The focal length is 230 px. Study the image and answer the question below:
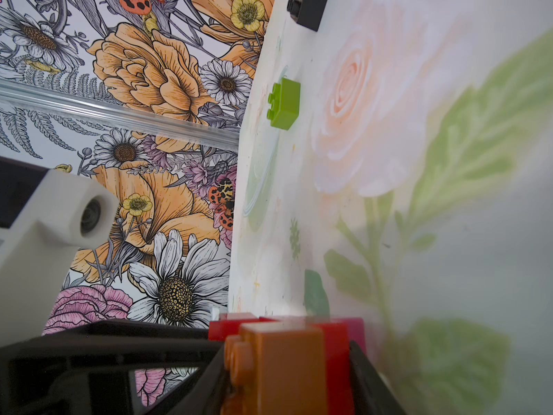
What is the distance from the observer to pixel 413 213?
8.7 centimetres

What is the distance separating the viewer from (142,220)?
62.2cm

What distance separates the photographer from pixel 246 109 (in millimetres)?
613

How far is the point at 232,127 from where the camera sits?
0.721m

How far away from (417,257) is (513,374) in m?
0.037

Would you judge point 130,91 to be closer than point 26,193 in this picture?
No

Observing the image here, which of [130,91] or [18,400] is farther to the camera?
[130,91]

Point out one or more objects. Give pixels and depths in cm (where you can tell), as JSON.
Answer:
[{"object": "black brick", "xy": [306, 12]}, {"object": "lime-green brick", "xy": [284, 104], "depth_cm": 22.4}, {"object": "orange-brown brick", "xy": [283, 362], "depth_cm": 6.7}]

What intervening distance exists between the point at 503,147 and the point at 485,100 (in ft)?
0.052

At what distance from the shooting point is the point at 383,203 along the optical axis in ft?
0.336

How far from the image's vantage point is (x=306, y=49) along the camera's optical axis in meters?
0.224

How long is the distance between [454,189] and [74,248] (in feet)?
0.599

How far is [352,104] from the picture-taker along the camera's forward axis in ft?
0.448

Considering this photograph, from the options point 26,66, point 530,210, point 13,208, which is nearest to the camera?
point 530,210

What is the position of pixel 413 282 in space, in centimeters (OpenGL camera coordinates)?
(5.1, -2.6, -8.3)

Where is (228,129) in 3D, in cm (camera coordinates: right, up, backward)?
(-14.4, 21.9, -72.5)

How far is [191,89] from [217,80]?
0.242 feet

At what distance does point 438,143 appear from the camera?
0.080 metres
